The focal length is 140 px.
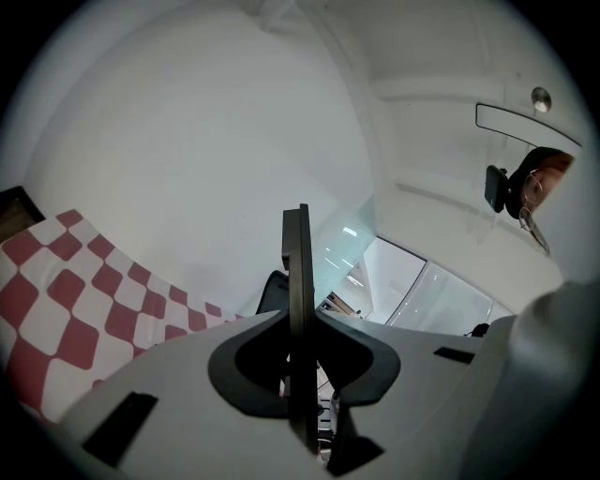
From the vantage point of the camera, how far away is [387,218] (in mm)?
2235

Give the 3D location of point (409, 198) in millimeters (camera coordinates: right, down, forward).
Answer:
(2018, -815, 2211)

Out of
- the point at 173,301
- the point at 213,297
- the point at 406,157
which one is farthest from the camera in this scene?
the point at 406,157

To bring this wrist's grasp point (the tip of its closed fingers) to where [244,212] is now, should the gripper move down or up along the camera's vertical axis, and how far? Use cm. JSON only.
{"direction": "up", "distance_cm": 26.0}

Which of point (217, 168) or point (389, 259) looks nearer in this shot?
point (217, 168)

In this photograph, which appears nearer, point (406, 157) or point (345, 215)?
point (345, 215)

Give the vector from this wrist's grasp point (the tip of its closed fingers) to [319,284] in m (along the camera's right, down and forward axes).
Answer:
(0.228, 0.509, 1.690)

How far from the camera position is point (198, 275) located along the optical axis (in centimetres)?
90.0

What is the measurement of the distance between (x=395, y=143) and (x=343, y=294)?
4.303 m

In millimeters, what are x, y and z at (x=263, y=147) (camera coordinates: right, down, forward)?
(-248, -627, 824)

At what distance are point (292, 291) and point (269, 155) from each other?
1.014 m

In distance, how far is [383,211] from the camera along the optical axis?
232.0cm

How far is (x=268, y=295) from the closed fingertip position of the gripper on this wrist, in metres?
0.902

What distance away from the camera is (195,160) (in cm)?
63.5

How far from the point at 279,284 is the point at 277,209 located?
569mm

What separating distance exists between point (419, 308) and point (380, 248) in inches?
49.08

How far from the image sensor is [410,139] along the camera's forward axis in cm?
152.9

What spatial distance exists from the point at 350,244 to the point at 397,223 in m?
1.050

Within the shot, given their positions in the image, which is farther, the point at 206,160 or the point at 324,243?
the point at 324,243

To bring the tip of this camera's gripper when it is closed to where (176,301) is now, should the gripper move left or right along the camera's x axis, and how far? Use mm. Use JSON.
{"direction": "left", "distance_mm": 385}

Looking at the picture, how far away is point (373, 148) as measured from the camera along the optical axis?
156.0cm

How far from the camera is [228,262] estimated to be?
1.009 meters

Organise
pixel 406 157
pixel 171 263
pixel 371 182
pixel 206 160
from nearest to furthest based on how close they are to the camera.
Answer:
1. pixel 206 160
2. pixel 171 263
3. pixel 371 182
4. pixel 406 157

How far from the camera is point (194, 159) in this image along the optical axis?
0.630 metres

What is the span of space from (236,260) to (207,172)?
2.161 ft

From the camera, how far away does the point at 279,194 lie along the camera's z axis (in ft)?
3.402

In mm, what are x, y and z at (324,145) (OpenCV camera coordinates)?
(201, -818, 1060)
